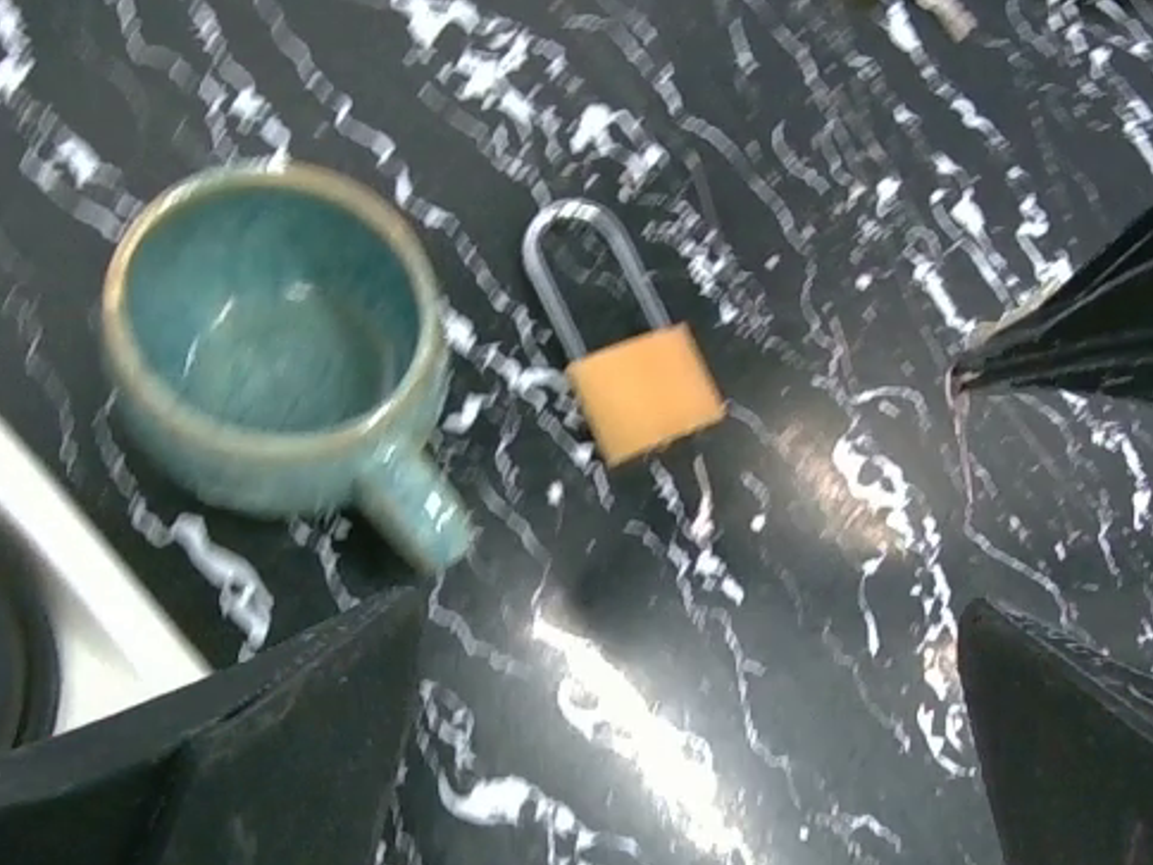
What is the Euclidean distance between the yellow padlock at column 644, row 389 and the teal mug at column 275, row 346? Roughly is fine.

6 in.

